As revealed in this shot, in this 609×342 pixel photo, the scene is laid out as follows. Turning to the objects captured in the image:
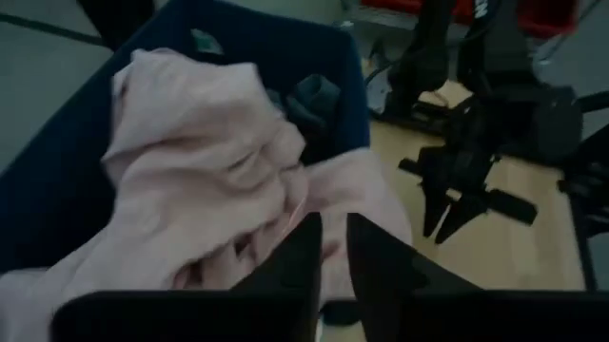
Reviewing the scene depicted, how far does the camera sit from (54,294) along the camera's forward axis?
21.3 centimetres

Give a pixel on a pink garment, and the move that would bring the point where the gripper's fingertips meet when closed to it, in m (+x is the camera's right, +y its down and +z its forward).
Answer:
(191, 161), offset (-0.098, -0.028, 0.124)

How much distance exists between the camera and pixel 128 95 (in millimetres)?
242

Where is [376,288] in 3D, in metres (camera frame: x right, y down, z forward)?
(0.017, 0.028, 0.075)

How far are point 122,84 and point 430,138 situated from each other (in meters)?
0.578

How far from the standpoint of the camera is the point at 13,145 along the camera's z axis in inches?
58.61

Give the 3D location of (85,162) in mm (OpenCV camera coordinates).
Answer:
(-243, -12, 334)

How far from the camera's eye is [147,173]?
22.8 centimetres

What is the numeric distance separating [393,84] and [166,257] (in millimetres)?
519

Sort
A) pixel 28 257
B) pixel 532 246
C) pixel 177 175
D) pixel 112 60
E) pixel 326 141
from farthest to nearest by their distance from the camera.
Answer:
pixel 532 246 → pixel 326 141 → pixel 112 60 → pixel 28 257 → pixel 177 175

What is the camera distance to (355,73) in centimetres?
37.4

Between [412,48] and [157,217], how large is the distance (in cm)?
51.3

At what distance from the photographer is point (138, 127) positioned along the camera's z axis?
23.6 cm

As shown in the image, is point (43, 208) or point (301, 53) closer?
point (43, 208)

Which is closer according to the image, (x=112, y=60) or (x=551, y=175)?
(x=112, y=60)

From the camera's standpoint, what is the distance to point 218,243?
228 millimetres

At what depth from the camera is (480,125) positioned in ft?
1.289

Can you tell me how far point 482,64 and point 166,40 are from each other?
41.3 cm
